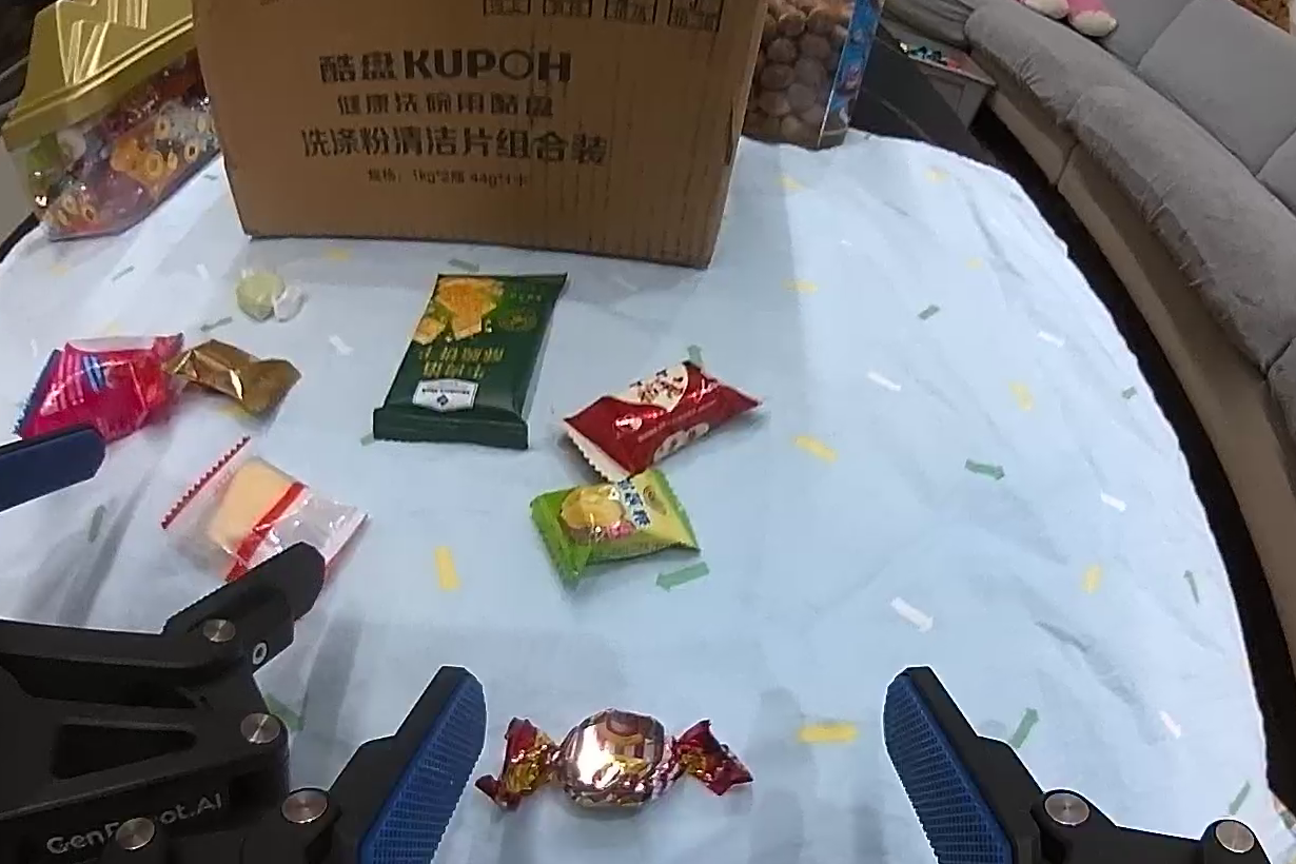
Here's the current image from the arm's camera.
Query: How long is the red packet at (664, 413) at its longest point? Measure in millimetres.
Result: approx. 49 millimetres
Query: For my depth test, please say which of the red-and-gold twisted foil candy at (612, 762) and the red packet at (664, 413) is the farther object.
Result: the red packet
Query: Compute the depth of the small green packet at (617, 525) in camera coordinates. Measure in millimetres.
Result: approx. 171 millimetres
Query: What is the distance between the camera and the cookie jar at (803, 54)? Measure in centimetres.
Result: approx. 30.8 centimetres
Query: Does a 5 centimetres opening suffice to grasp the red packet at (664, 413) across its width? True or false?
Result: true
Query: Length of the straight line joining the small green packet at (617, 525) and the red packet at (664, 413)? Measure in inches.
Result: approx. 1.6 inches
